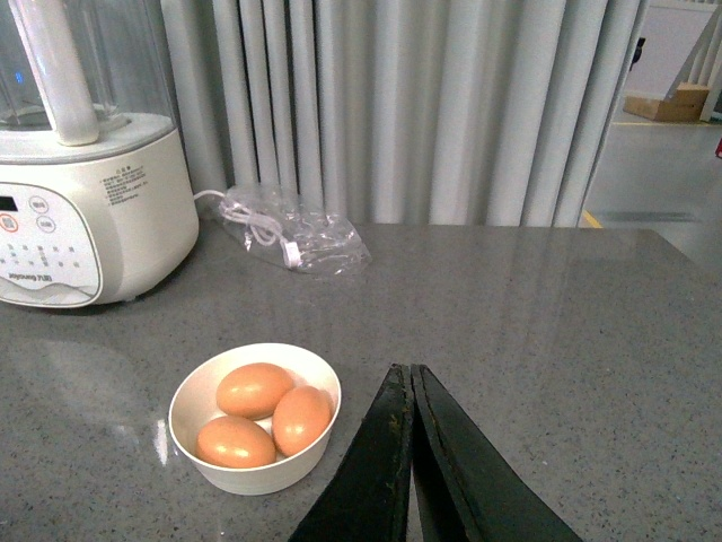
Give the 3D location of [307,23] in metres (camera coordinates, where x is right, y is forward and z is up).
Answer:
(-0.069, 0.564, 0.320)

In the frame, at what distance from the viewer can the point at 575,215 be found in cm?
70.8

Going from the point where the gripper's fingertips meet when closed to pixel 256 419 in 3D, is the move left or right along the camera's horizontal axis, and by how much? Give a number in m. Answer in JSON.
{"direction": "left", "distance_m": 0.089}

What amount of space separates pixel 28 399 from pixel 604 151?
75.5 centimetres

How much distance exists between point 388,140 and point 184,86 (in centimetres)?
29.8

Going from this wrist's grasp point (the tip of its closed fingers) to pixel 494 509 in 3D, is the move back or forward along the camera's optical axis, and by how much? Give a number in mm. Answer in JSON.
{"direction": "back", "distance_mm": 40}

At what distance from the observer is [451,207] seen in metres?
0.712

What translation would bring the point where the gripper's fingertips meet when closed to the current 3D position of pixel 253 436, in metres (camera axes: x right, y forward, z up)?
(-0.081, 0.200, -0.085)

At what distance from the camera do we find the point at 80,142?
43.3 cm

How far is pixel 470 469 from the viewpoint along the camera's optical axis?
6.7 centimetres

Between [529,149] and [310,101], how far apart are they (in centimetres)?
32.4

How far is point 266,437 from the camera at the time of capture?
0.307 metres

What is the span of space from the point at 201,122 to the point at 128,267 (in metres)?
0.287

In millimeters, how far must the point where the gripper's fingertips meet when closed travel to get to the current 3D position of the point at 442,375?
327

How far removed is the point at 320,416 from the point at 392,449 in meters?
0.258

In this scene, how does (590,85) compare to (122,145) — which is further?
(590,85)

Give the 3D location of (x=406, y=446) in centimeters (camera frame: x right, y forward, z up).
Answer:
(0.7, 7.4, -2.8)

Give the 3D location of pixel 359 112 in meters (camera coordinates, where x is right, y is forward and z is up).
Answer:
(-0.003, 0.657, 0.240)

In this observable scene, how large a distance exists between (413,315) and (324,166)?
12.24 inches

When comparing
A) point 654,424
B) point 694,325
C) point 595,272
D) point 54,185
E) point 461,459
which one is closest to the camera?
point 461,459

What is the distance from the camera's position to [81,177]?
414 millimetres

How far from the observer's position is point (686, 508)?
30.0 cm

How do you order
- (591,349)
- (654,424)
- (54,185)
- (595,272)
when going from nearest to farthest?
(654,424)
(54,185)
(591,349)
(595,272)

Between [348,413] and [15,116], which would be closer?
[348,413]

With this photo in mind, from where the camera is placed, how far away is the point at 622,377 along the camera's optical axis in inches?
16.13

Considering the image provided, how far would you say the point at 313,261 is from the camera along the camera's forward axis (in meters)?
0.580
